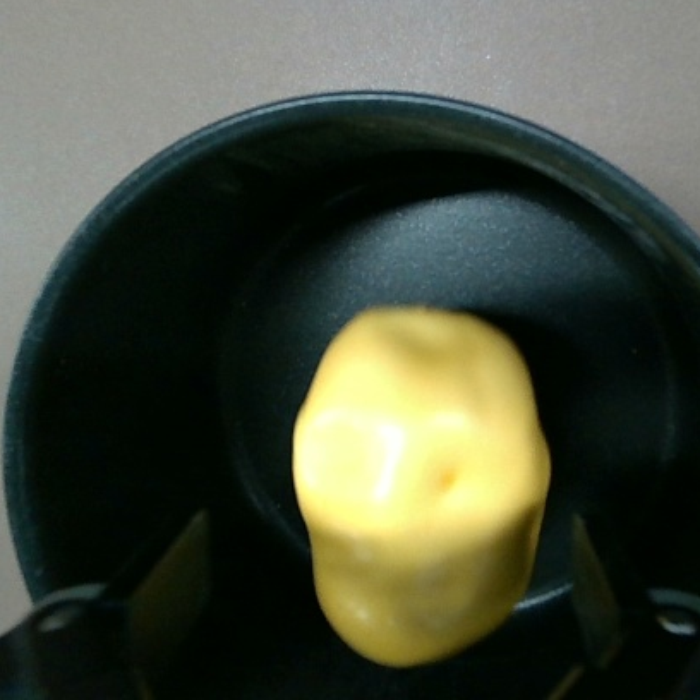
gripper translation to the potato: right 1 centimeter, up 2 centimeters and back 2 centimeters
